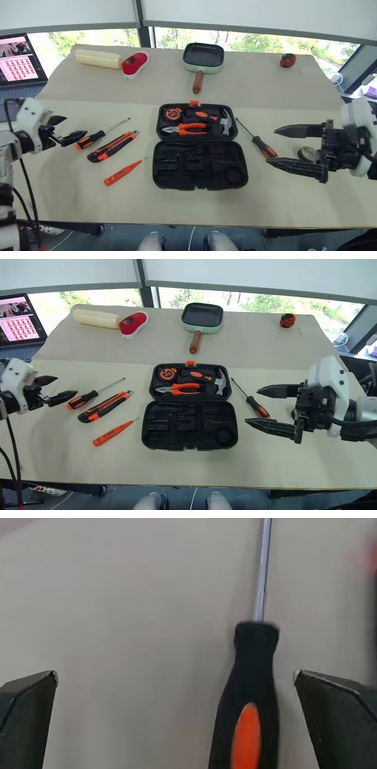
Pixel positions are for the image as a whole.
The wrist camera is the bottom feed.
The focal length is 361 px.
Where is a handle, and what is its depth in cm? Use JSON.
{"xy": [243, 735], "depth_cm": 12.4}
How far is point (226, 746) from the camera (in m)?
0.125
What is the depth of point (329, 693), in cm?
8.6
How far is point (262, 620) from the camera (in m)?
0.156
